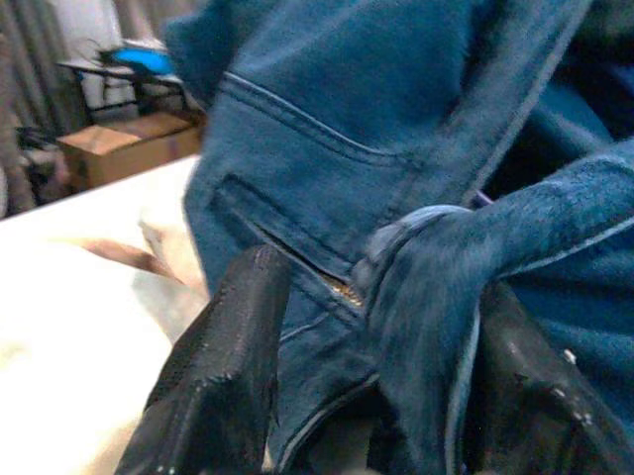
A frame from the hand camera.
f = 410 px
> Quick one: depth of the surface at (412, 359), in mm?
77 millimeters
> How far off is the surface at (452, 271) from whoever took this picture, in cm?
7.3 centimeters
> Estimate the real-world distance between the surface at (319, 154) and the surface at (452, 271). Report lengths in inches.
3.9 inches
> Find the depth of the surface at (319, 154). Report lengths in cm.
16.1 centimeters
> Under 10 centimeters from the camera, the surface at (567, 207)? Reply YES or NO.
YES
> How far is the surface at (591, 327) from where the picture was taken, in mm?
90 millimeters
